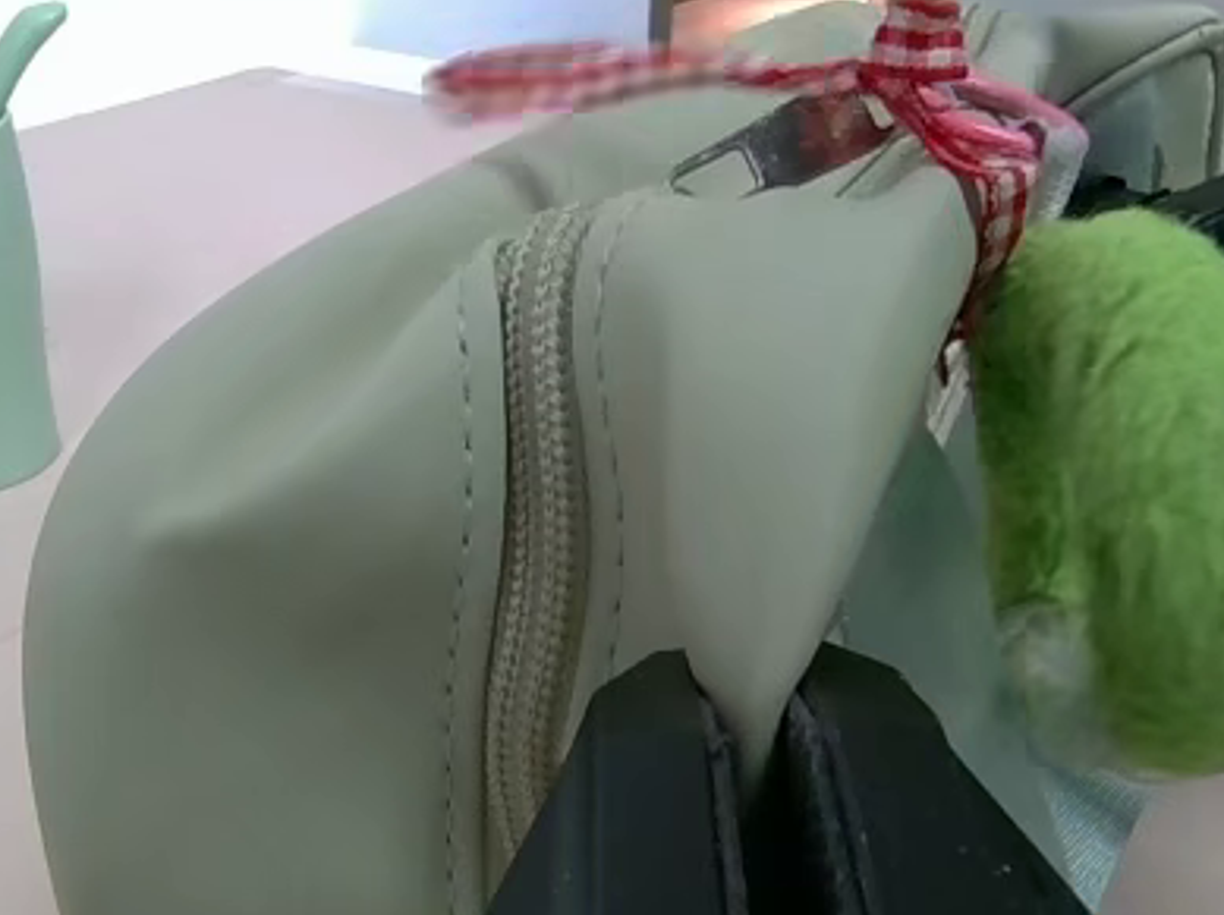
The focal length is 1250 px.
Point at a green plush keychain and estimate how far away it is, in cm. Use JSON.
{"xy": [1159, 441], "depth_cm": 9.7}
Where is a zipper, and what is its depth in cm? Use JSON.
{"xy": [542, 586], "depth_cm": 10.8}
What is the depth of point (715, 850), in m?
0.067
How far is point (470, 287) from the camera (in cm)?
10.8
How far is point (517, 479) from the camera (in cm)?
10.6
